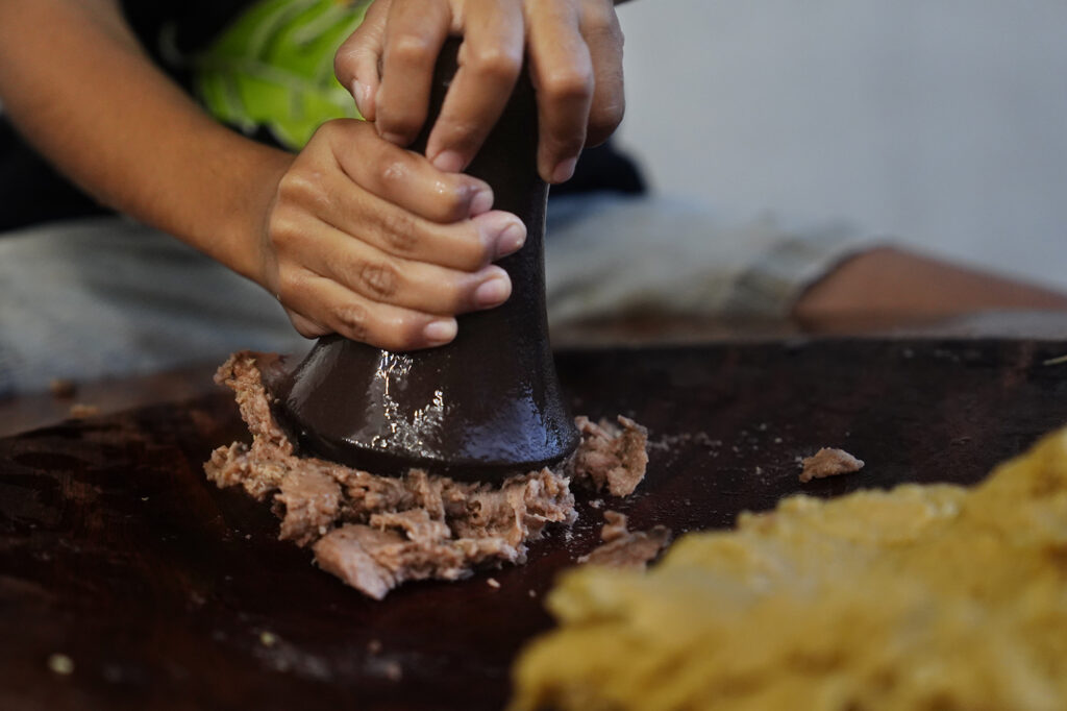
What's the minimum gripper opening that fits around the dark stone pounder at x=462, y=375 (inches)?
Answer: 3.6
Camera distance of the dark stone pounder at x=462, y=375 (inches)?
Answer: 20.9
